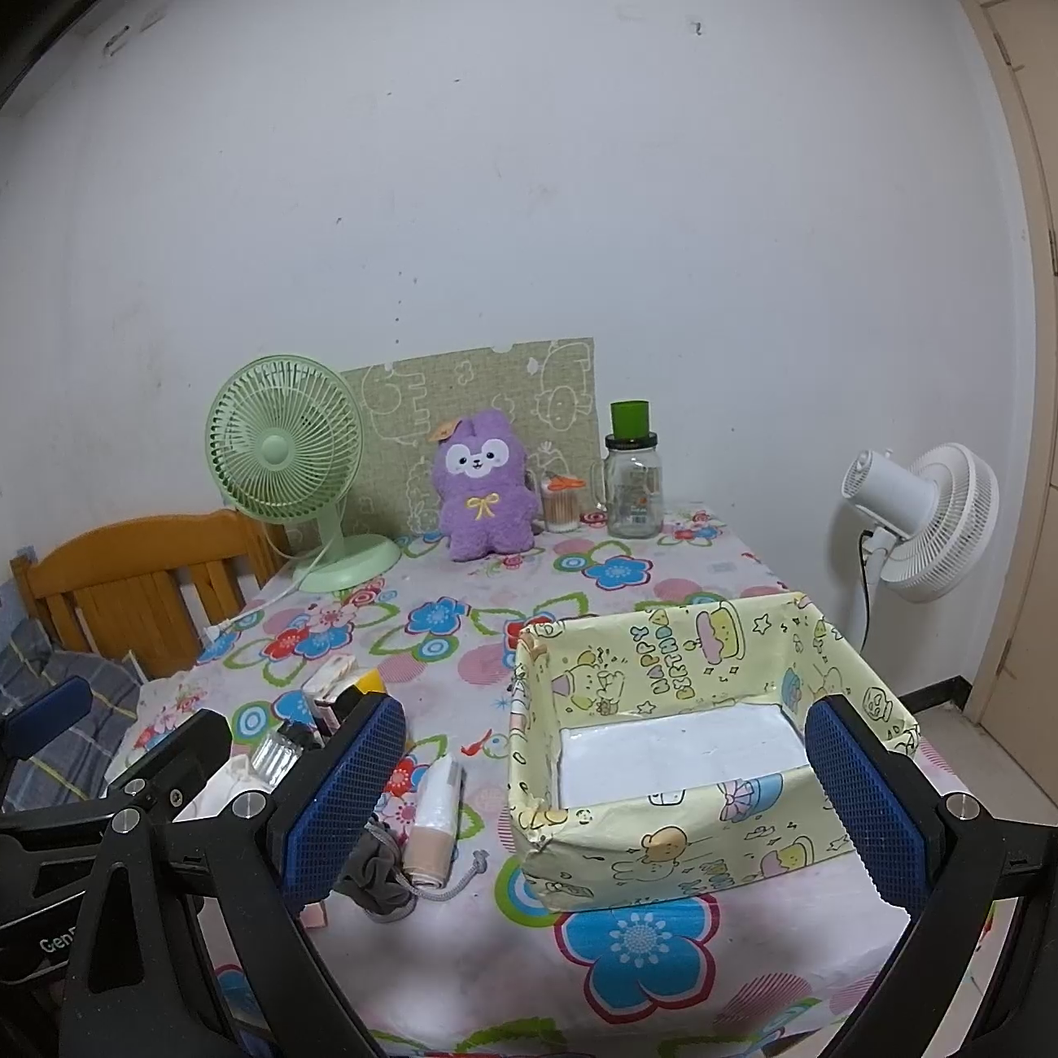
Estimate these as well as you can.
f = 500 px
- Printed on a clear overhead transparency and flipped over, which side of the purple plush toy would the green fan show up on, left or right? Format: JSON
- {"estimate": "right"}
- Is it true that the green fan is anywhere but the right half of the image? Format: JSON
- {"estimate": "yes"}
